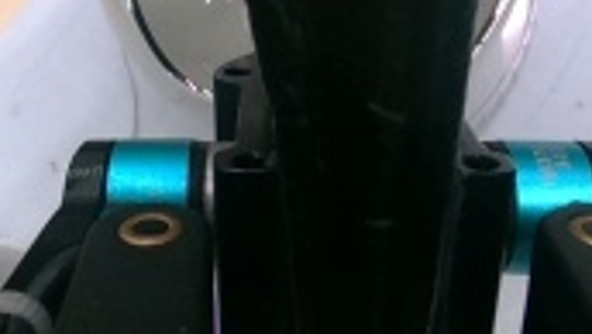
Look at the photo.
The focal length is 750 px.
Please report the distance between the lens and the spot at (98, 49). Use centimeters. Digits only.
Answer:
31.1
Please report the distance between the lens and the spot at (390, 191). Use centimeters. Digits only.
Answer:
7.6
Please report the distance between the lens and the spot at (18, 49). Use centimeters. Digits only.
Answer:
32.4
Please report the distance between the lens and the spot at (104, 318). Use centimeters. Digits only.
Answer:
6.5
